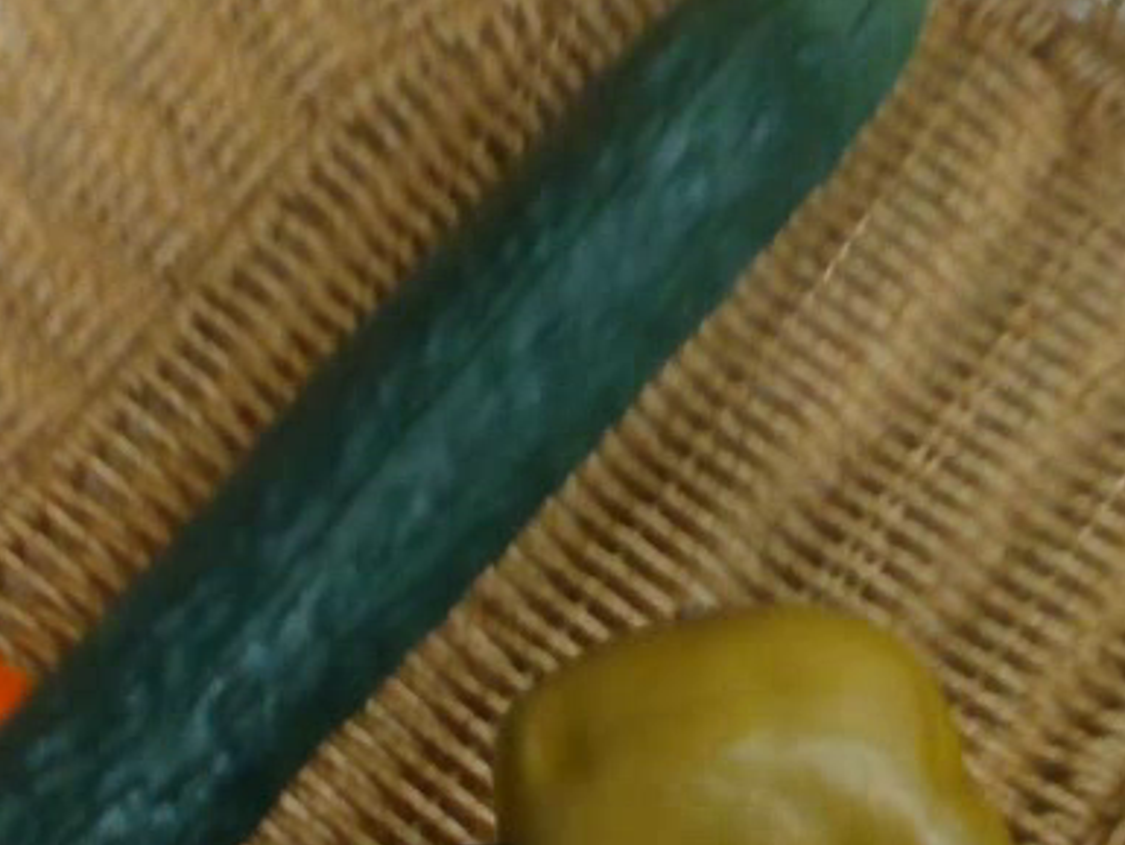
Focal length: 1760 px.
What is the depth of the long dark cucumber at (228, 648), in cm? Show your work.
True size ≈ 3.3 cm
Opposite edges: (147, 571), (323, 739)
Size in pixels = sqrt((323 - 147)^2 + (739 - 571)^2) = 243 px
Distance from the camera = focal length * true size / size in pixels = 1760 * 3.3 / 243 = 23.9 cm
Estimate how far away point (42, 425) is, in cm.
29.5
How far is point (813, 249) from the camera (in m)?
0.301
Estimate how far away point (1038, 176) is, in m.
0.303
